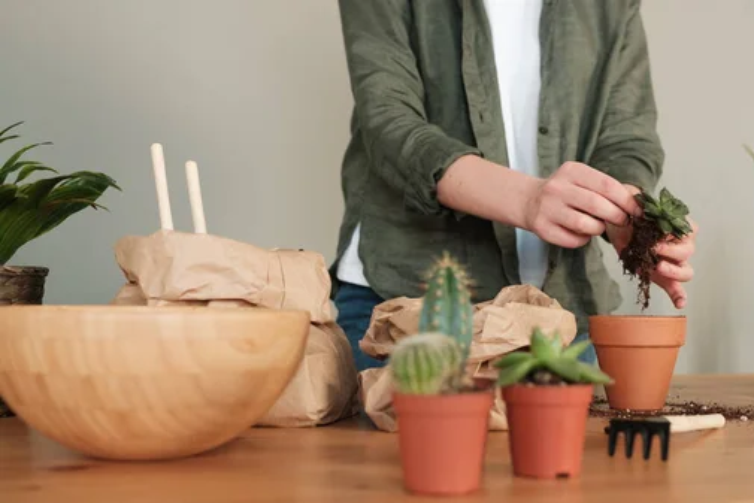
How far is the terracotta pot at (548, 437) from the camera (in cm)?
59.8
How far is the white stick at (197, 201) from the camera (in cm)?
88.3
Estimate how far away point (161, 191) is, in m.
0.836
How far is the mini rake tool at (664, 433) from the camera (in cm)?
68.2
